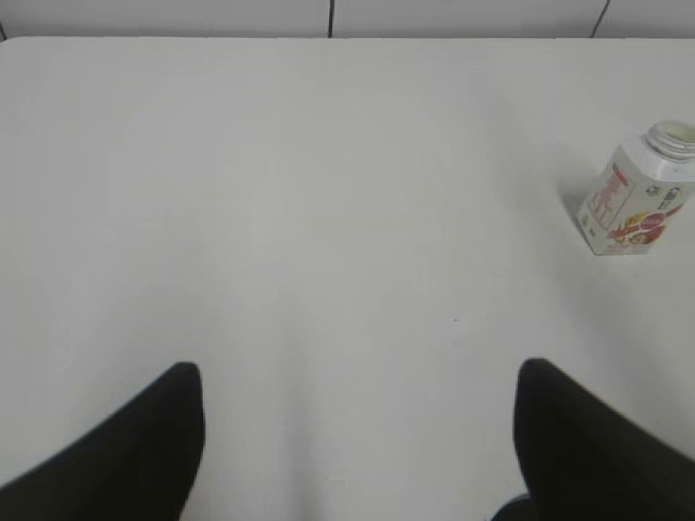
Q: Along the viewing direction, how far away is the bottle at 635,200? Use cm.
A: 38.7
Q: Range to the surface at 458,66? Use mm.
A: 622
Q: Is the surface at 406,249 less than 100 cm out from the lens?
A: Yes.
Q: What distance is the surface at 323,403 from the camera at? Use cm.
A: 32.8
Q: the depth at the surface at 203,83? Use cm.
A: 55.8
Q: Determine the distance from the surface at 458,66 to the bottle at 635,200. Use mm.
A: 304
